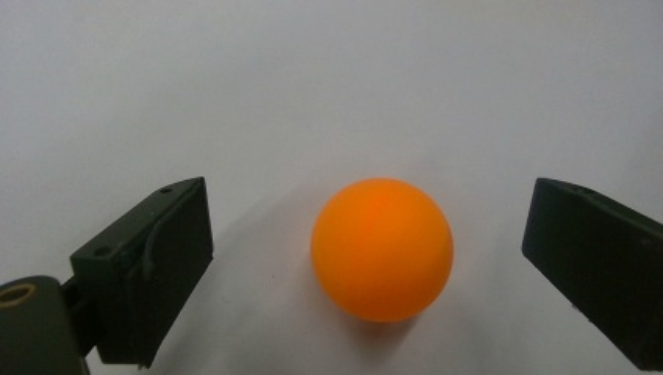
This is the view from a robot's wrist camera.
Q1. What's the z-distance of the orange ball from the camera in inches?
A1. Looks like 3.4 in.

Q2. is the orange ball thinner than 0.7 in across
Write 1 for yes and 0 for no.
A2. 0

